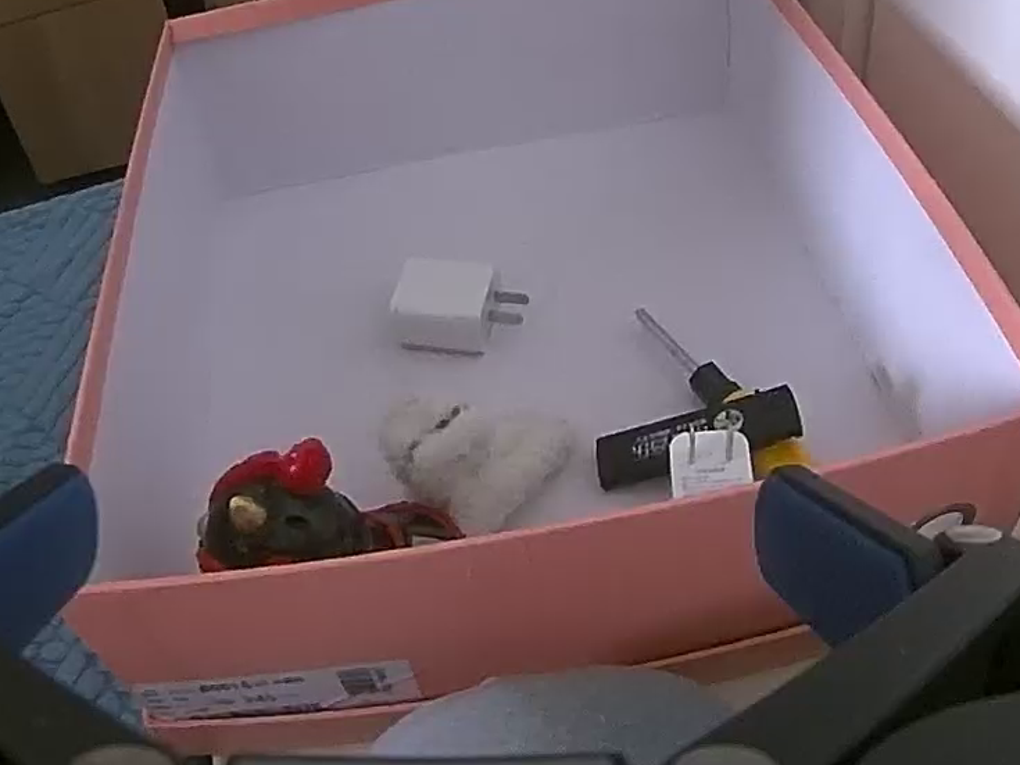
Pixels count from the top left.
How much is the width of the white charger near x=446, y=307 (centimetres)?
4.1 cm
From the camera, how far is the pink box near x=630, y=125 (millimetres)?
575 mm
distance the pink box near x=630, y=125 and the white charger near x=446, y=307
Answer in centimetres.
18.5 cm
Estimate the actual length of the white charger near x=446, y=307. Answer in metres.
0.061 m
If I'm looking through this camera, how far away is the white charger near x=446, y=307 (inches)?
18.1 in
